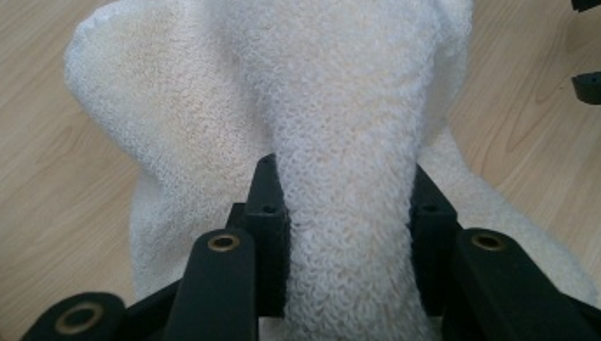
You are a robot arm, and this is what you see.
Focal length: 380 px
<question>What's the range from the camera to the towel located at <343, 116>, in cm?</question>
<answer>8.4 cm</answer>
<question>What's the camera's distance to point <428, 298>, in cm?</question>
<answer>8.0 cm</answer>
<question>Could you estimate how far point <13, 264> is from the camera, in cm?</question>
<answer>25.0 cm</answer>
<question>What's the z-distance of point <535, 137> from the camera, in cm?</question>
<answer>27.8 cm</answer>
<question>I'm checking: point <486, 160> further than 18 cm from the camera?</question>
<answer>Yes</answer>
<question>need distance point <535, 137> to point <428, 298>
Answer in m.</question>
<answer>0.251 m</answer>
